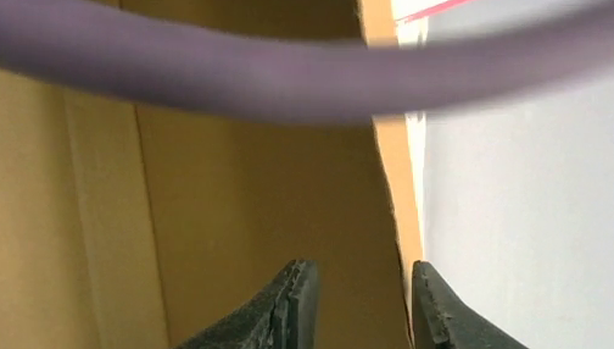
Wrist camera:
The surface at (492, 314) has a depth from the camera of 61.3 centimetres.
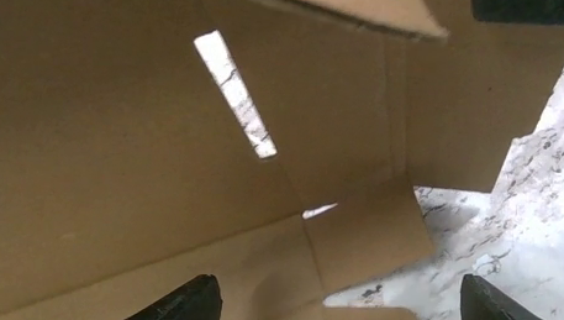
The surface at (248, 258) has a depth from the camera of 17.8 centimetres.
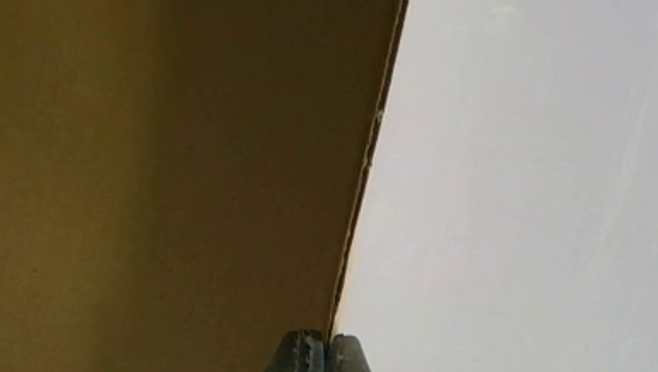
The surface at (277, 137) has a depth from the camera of 16.4 centimetres.
